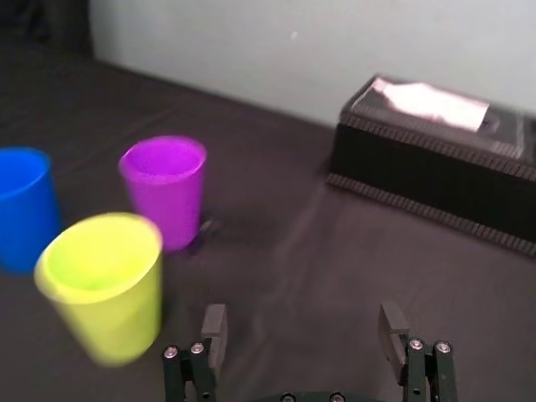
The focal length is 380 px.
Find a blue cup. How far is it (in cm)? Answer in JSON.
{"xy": [10, 205], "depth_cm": 25.8}
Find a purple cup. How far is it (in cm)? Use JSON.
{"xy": [165, 190], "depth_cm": 28.1}
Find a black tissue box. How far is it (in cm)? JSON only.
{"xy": [447, 165], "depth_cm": 35.5}
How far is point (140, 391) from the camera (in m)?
0.236
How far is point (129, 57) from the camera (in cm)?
100.9
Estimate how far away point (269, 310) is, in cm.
29.3
